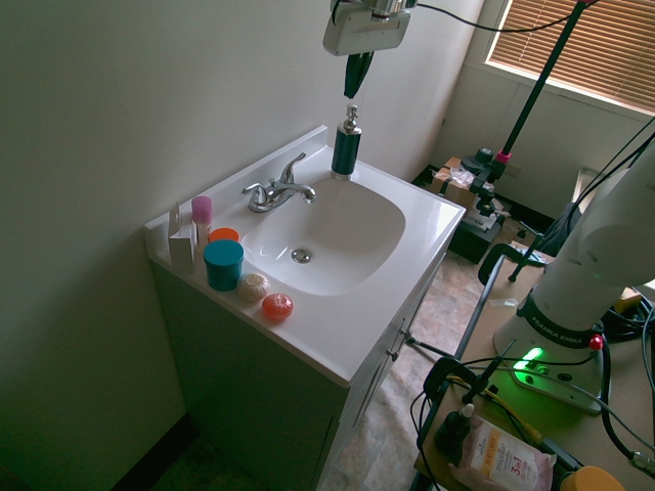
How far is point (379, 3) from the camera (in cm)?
69.9
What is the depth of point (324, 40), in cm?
72.6
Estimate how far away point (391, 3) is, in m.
0.70
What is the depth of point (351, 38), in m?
0.73
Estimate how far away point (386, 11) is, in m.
0.71
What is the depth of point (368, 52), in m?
0.80
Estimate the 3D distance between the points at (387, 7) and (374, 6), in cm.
2.4
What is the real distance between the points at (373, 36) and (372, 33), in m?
0.008
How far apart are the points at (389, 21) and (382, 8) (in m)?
0.07
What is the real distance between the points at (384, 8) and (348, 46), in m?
0.09
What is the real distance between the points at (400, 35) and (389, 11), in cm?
11.1
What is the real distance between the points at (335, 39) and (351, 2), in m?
0.06
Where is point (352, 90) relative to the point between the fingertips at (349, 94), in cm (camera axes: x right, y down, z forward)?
0.5, -0.1, -2.1
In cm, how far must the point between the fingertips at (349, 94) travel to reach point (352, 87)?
2.7
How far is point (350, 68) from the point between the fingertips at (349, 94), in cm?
6.0
